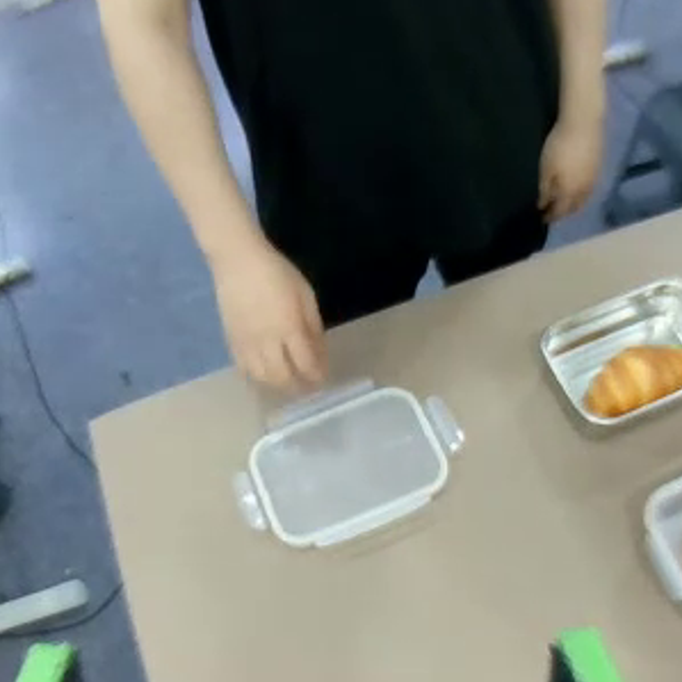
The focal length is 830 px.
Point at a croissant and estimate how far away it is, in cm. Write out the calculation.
Location: (646, 372)
Edge pixels: (629, 350), (652, 403)
Span in pixels = √((652 - 629)² + (403 - 350)²) = 58 px
Physical span ≈ 5.8 cm
Distance from the camera = focal length · physical span / span in pixels = 830 · 5.8 / 58 = 83.0 cm
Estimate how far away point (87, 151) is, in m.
2.423
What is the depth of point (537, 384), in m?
0.849
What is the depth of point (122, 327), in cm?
207.2
